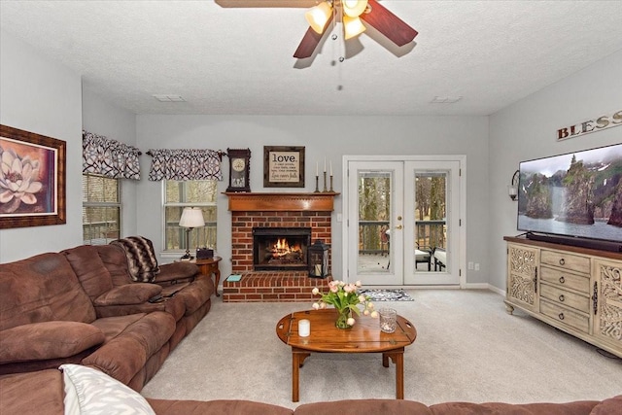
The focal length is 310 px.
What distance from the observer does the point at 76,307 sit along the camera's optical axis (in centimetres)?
236

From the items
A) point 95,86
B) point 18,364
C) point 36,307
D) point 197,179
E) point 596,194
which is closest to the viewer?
point 18,364

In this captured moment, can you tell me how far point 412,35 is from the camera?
5.70 ft

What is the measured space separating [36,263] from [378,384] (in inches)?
105

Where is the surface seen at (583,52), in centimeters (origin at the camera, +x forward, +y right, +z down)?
(281, 251, -142)

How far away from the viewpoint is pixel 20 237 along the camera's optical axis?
252 cm

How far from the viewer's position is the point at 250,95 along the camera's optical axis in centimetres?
387

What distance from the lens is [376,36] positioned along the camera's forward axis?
8.27 feet

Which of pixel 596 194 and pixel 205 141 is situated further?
pixel 205 141

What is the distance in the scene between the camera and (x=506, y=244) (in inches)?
156

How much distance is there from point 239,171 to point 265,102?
112cm

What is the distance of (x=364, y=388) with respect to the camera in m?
2.20

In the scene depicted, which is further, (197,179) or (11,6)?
(197,179)

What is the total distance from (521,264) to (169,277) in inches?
157

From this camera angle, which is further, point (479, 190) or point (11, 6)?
point (479, 190)

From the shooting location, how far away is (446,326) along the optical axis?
3311 millimetres

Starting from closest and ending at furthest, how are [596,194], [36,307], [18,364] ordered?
[18,364]
[36,307]
[596,194]

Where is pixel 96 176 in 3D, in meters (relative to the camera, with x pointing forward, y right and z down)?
(3.90, -2.74, -0.40)

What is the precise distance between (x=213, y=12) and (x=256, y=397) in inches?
108

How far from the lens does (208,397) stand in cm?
211

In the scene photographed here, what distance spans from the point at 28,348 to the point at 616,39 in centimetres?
476

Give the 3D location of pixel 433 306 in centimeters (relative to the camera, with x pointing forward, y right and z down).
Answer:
(395, 159, 128)

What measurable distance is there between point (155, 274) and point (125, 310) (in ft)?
3.00
